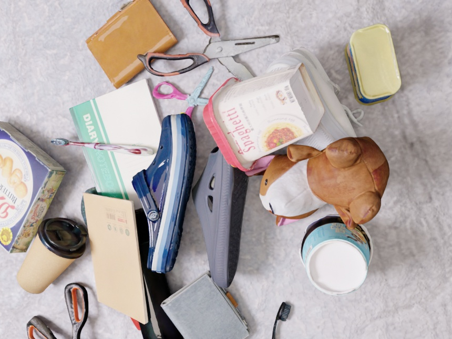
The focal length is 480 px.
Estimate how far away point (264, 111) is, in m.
0.589
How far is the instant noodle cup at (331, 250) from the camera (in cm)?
70.1
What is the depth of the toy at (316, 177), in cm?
66.8
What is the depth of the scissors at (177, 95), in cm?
80.0
